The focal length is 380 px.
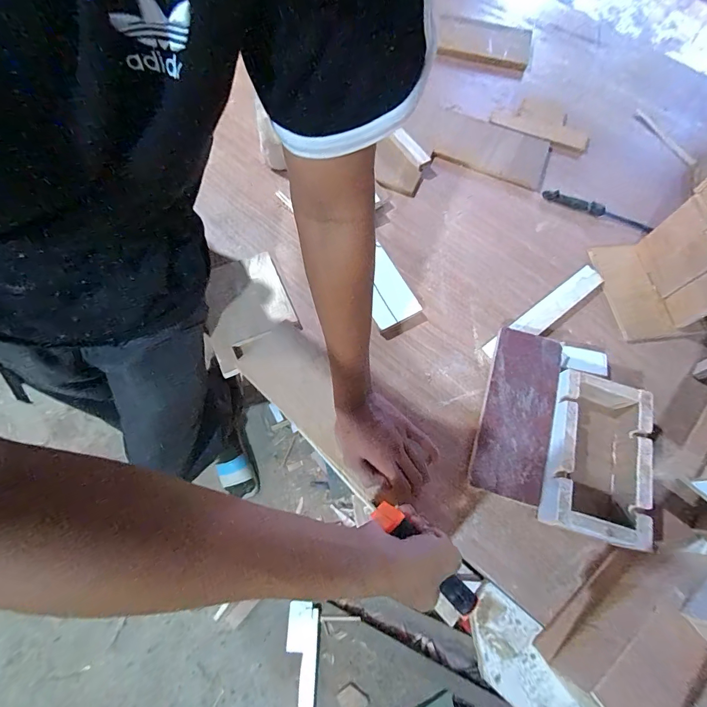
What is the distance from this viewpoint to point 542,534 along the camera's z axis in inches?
19.78

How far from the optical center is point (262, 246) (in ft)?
2.12

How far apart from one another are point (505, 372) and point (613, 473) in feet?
0.64

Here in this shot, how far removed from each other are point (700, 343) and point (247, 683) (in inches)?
50.10

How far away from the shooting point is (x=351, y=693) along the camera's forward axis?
3.288 ft

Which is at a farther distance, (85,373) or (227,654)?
(227,654)

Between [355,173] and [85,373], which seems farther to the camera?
[85,373]

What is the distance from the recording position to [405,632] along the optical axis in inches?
42.01

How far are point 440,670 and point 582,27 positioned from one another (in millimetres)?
1671

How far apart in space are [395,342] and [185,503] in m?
0.41

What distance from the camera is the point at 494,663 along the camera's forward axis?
44.5cm

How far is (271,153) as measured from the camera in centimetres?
67.4

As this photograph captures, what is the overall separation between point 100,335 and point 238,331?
0.18 metres

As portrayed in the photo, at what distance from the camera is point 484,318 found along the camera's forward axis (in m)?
0.62

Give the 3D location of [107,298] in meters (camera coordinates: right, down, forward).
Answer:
(-0.267, -0.060, 0.413)

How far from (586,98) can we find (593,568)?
91.3 cm

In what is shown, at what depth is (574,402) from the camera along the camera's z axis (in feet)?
1.68

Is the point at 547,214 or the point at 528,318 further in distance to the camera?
the point at 547,214

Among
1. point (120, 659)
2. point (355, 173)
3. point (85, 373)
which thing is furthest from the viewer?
point (120, 659)

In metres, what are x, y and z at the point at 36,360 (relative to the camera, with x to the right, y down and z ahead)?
(-0.382, 0.008, 0.459)

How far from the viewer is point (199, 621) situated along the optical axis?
104.3cm

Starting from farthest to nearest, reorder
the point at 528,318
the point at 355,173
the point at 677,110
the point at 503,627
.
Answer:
the point at 677,110 > the point at 528,318 > the point at 503,627 > the point at 355,173

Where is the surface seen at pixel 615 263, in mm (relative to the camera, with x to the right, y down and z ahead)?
(454, -155, 658)
